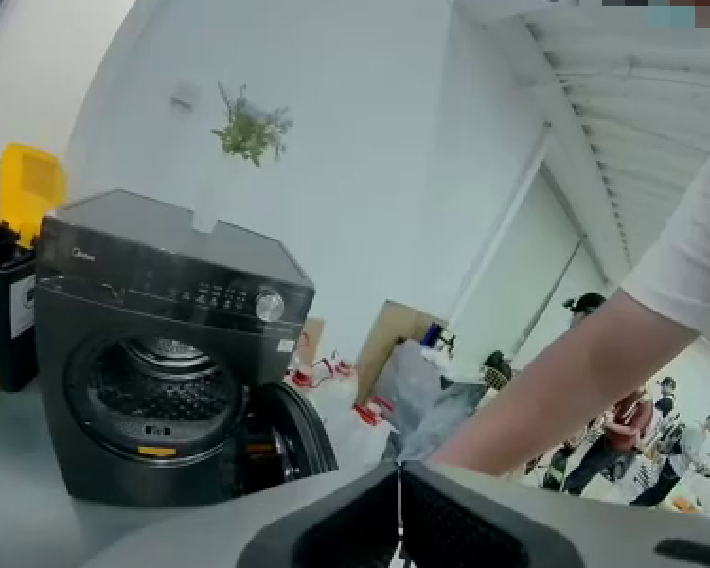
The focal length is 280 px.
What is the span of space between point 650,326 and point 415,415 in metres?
1.511

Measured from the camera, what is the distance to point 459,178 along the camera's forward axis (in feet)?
5.432

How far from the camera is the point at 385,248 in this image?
1.603 meters

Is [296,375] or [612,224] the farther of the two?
[612,224]

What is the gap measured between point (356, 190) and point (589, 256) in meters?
3.682

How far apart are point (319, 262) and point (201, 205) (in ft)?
2.545

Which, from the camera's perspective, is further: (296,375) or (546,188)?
(546,188)

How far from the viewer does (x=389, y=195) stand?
59.20 inches

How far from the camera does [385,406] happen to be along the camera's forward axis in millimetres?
1114

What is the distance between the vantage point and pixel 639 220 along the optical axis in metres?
2.259

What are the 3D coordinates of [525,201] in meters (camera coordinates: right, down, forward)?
(1.435, -0.756, 2.197)

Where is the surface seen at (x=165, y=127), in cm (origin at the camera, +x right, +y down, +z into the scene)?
(-75.3, -62.8, 101.0)

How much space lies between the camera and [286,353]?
709mm

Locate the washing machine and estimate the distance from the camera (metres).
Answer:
[171,349], 0.966 metres

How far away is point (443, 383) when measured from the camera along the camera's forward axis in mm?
1461

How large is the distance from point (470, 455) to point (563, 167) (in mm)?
2891

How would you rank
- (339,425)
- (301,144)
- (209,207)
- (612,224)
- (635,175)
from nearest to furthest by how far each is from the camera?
(209,207), (339,425), (301,144), (635,175), (612,224)

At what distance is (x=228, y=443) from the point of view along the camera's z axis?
742 millimetres
